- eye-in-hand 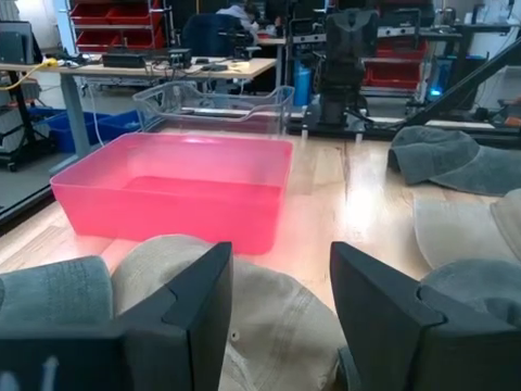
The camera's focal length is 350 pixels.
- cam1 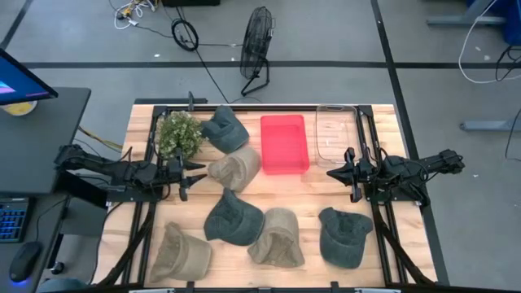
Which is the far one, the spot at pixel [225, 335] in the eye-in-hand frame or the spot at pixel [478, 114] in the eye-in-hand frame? The spot at pixel [478, 114] in the eye-in-hand frame
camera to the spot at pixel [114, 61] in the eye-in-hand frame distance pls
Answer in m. 2.156 metres
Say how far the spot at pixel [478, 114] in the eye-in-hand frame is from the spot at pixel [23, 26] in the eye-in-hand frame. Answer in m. 2.638 metres
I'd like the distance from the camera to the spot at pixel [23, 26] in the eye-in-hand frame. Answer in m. 2.215 metres
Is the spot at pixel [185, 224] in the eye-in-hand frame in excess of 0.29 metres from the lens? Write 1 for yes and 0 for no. 1
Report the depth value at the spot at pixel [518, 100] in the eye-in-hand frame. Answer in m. 0.674 metres
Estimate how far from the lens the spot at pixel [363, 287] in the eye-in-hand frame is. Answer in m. 0.081 metres
